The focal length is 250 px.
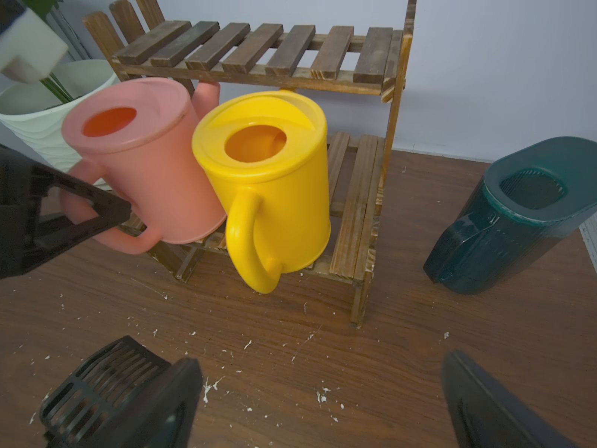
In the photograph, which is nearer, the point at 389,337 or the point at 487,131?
the point at 389,337

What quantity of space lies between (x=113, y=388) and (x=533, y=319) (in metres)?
0.553

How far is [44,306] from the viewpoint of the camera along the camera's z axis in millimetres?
441

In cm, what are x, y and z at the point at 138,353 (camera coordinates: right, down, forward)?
(-22.3, 16.9, 36.3)

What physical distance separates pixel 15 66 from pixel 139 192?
3.69 inches

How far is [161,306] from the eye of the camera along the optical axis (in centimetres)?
40.9

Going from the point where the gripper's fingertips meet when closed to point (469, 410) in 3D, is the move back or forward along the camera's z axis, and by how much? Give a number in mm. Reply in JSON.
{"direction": "back", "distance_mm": 20}

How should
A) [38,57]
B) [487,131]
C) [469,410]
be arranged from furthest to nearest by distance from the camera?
[487,131] → [38,57] → [469,410]

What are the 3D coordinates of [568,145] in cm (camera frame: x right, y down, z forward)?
(28.7, -7.8, 24.9)

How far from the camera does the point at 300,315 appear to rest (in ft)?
1.209

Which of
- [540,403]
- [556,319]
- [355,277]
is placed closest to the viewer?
[355,277]

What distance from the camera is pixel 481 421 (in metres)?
0.069

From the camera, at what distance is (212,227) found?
0.916ft

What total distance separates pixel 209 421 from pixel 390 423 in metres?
0.217

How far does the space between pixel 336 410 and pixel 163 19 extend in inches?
19.30

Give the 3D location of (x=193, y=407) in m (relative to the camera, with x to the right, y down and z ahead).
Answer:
(-0.038, 0.063, 0.094)

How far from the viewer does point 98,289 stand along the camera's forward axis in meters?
0.444

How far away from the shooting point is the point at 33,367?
1.259 ft

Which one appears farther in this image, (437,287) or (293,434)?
(437,287)

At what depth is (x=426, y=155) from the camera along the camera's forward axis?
1.715 feet

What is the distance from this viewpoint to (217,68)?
244 mm

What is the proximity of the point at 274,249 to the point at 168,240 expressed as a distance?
5.34 inches

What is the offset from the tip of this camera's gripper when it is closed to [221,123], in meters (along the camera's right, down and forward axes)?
(-0.061, -0.120, 0.091)

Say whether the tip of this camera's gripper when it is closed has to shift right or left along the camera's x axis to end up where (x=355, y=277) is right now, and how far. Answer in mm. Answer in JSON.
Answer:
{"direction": "right", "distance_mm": 48}

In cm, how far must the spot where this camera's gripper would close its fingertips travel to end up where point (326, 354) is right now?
26.6

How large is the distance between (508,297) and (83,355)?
0.618 m
